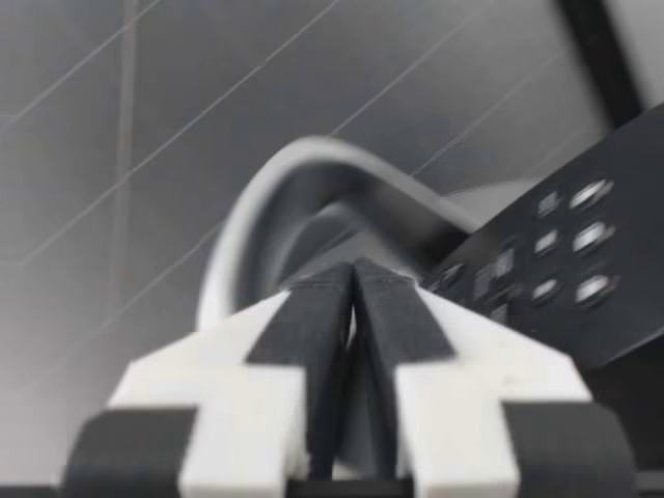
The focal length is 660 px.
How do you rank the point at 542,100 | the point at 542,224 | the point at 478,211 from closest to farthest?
the point at 542,224 < the point at 478,211 < the point at 542,100

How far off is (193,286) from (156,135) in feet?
0.256

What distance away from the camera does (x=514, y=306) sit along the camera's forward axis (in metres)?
0.164

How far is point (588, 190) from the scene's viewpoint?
0.541ft

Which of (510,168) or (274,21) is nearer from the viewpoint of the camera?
(274,21)

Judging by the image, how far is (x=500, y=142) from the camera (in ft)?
1.162

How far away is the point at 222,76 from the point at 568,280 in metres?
0.197

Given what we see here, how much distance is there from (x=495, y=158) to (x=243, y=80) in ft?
0.467

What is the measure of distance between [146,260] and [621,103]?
0.846ft

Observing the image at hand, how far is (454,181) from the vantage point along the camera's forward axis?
0.358m

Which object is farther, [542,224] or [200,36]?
[200,36]

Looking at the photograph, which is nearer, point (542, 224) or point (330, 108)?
point (542, 224)

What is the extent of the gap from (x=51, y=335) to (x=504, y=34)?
0.265 m

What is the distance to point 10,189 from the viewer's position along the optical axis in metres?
0.285

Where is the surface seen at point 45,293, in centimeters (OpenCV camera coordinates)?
(-14.2, 2.2, 30.6)

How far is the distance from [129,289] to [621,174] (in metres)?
0.239

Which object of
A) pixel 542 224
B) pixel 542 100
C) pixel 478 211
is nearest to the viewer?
pixel 542 224

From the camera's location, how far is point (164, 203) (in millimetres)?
309

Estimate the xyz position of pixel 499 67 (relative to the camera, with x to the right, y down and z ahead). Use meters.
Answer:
(0.074, -0.090, 0.335)

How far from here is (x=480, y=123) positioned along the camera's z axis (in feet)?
1.133

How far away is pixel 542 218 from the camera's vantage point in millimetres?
175

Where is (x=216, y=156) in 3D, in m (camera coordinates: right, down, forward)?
(-0.063, -0.042, 0.308)

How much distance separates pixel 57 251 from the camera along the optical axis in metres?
0.301
